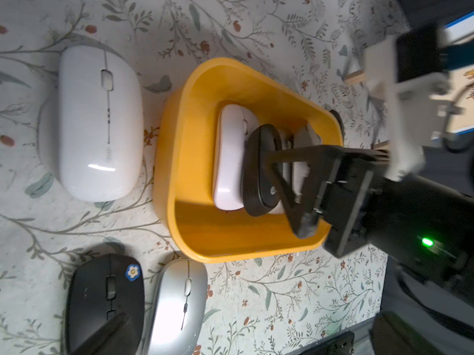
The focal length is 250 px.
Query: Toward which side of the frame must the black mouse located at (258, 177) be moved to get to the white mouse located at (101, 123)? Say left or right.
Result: left
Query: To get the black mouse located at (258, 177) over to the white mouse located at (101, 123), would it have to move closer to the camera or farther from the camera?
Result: closer
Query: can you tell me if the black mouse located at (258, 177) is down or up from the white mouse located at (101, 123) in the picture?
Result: down
